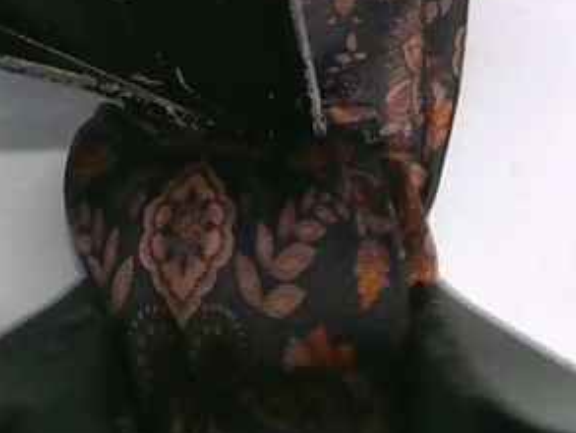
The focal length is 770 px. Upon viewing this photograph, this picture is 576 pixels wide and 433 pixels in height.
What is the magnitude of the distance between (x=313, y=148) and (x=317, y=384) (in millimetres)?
36

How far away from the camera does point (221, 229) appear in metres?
0.12

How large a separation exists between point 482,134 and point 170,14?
78mm

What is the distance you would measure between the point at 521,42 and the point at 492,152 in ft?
0.08

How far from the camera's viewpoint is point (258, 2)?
108 mm

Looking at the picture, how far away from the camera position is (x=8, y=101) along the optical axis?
0.15 metres

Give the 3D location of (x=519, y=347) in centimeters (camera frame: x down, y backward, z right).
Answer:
(1.6, -9.5, 2.8)

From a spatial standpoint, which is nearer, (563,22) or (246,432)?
(246,432)

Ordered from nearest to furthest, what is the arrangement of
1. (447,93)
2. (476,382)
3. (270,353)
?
(476,382), (270,353), (447,93)

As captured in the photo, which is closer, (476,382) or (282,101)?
(476,382)

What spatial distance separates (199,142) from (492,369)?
0.196 ft

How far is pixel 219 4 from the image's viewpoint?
0.358ft

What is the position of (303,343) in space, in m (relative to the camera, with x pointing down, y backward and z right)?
(0.018, -0.111, 0.002)

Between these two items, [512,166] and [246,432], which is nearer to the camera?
[246,432]

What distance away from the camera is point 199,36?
11.4 centimetres

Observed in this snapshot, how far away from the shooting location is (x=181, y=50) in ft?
0.38

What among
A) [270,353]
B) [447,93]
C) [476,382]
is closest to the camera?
[476,382]

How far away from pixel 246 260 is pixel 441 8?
0.242 feet

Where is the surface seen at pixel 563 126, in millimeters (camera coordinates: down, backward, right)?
(-19, -162, 58)

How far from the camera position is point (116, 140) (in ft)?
0.41

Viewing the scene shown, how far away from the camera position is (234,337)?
0.11 metres

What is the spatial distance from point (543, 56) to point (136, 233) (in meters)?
0.10

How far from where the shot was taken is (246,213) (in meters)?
0.12
